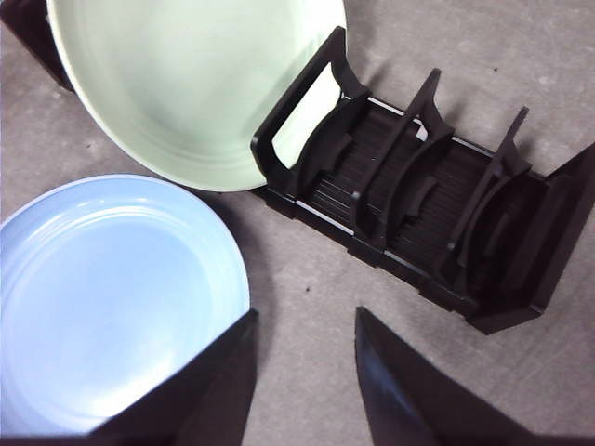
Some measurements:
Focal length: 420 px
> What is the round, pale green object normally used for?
Serving food
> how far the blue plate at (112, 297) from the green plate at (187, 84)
Approx. 15.6 centimeters
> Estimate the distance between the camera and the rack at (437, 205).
Approx. 30.4 centimeters
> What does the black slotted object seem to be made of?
Plastic
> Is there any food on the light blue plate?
No, the light blue plate is empty.
